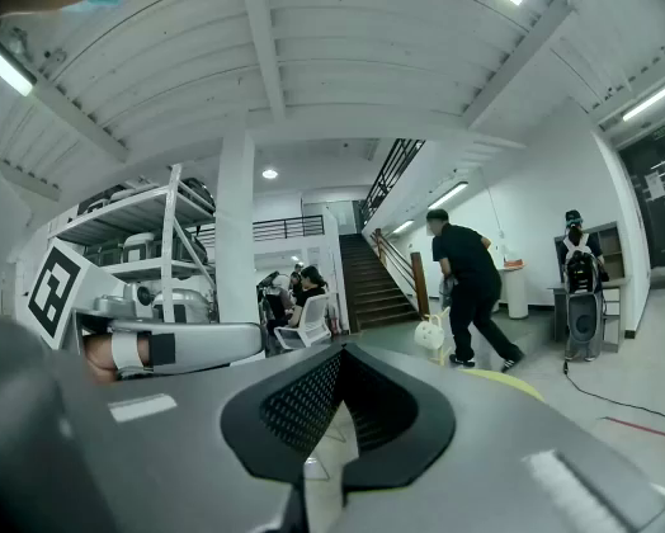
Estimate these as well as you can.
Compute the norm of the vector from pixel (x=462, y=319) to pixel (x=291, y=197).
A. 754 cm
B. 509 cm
A. 754 cm
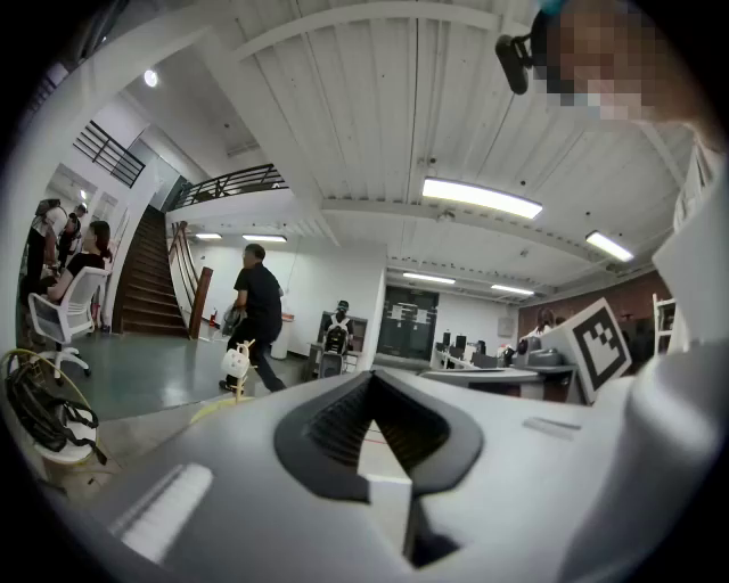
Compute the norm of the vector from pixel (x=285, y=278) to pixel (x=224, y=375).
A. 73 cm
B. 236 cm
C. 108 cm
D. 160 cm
B. 236 cm
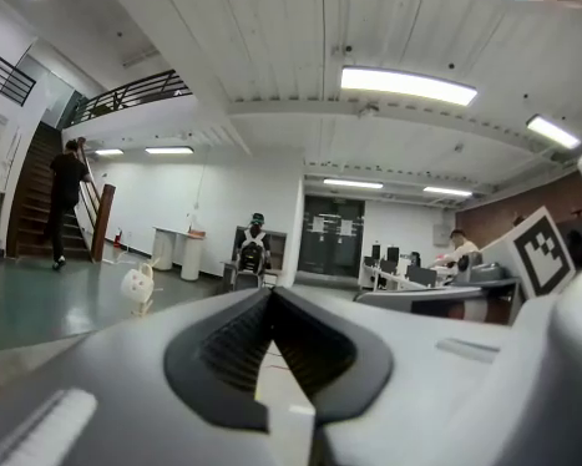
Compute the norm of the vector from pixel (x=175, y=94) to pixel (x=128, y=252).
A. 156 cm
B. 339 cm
B. 339 cm
